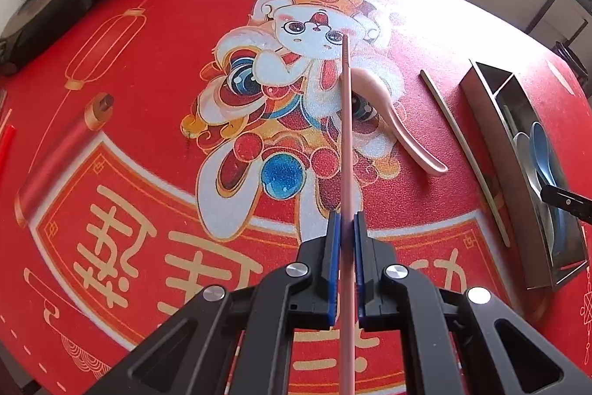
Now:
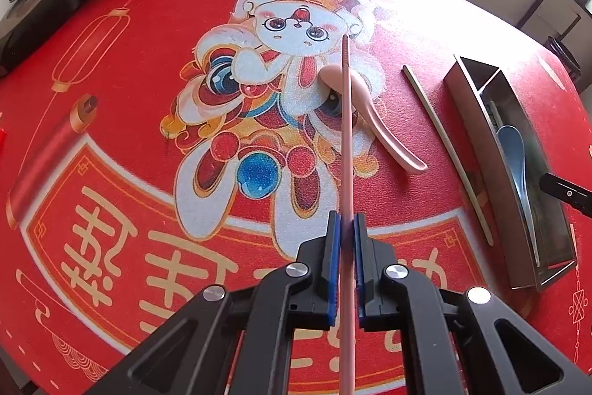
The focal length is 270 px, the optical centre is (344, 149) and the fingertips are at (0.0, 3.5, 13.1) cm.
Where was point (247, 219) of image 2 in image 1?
[271, 220]
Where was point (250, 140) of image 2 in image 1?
[273, 141]
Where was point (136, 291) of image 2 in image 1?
[155, 292]
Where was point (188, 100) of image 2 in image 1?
[209, 100]
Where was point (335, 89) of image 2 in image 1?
[356, 92]
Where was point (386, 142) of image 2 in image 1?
[407, 144]
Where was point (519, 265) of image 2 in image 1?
[534, 266]
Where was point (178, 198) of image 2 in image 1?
[201, 198]
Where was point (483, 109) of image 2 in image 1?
[499, 113]
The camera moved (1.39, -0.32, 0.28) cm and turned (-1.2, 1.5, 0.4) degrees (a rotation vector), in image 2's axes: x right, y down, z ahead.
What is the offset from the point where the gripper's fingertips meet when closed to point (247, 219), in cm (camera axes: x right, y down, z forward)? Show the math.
Same point in image 1: (271, 220)
Lens distortion: too large to triangulate
Estimated depth ~ 18.3 cm
Right of the camera ~ -7.1 cm
Down from the camera ~ 5.1 cm
From the fingertips = (right, down, depth) - fingertips = (-7.1, 5.1, 18.3) - (0.0, 3.5, 13.1) = (-7.1, 1.6, 5.2) cm
Is that point where the fingertips would close? no
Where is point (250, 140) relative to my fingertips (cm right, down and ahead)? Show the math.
Same point in image 1: (273, 141)
Lens distortion: too large to triangulate
Estimated depth ~ 21.4 cm
Right of the camera ~ -7.9 cm
Down from the camera ~ -0.8 cm
From the fingertips = (right, down, depth) - fingertips = (-7.9, -0.8, 21.4) - (0.0, 3.5, 13.1) = (-7.9, -4.3, 8.3) cm
Is that point where the fingertips would close? no
